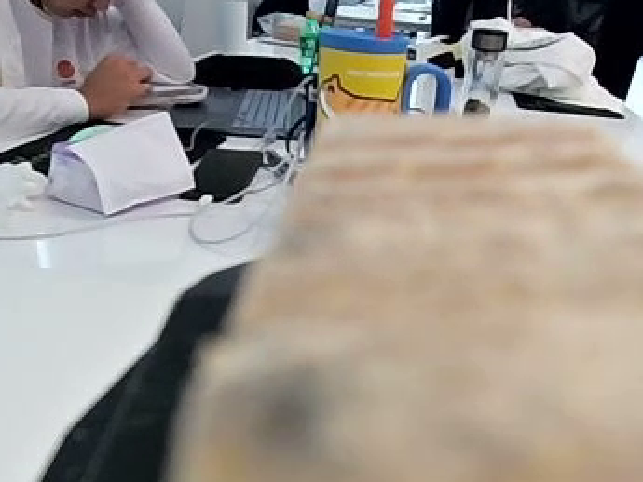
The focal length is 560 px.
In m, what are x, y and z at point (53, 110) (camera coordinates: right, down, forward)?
(-0.399, -0.194, 0.866)

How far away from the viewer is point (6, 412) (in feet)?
1.142

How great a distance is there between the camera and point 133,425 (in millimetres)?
67

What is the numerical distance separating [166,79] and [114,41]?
123 millimetres

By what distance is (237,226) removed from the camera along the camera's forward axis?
61.3 cm

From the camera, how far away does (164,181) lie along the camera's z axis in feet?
2.144

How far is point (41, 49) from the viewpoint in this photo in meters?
1.057

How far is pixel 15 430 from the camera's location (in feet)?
1.096

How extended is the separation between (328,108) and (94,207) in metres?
0.282

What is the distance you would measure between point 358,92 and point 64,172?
0.337 meters

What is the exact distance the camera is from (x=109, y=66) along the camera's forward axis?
95.3 cm

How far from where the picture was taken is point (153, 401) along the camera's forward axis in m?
0.069

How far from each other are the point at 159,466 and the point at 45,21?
46.35 inches

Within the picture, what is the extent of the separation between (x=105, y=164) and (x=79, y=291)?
0.180 m

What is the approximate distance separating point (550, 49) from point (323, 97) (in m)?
0.997

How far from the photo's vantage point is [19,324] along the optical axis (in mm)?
430

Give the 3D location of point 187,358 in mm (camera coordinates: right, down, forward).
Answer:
(-18, 16, 76)

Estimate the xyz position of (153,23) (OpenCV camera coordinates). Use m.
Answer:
(-0.343, -0.448, 1.187)
